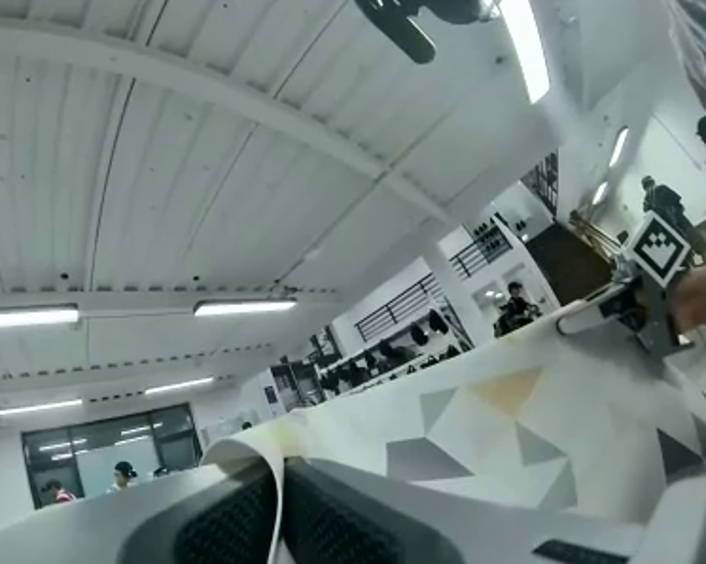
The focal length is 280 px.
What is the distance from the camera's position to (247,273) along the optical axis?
2.86m

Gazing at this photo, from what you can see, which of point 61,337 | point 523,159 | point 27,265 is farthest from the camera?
point 523,159

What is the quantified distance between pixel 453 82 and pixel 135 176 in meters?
2.34

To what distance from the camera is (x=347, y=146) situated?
187.2 cm

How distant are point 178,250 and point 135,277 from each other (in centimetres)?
47.8

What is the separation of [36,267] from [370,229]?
126.83 inches

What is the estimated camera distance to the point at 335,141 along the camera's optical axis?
176.8cm

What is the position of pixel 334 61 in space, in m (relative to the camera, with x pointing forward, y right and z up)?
(1.501, -0.046, 1.287)

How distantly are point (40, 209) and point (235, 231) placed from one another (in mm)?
1463

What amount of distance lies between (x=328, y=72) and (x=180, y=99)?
851 millimetres

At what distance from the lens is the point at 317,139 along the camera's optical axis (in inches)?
65.97

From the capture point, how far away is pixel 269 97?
144.4cm

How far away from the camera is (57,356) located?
2106 millimetres

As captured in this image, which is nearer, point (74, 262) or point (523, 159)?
point (74, 262)

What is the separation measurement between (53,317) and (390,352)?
341.2 centimetres

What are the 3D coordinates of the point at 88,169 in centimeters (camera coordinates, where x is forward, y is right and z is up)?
(113.4, -141.7, 70.5)

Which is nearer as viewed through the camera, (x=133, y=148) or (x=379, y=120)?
(x=133, y=148)

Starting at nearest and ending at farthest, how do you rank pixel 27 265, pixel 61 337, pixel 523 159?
pixel 27 265 → pixel 61 337 → pixel 523 159

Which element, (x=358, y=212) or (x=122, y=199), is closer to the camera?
(x=122, y=199)

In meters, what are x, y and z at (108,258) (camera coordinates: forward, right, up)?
(1.677, -1.821, 0.243)

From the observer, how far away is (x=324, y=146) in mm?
1751

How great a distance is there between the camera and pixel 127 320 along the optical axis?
237.9 cm

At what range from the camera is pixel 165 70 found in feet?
2.96
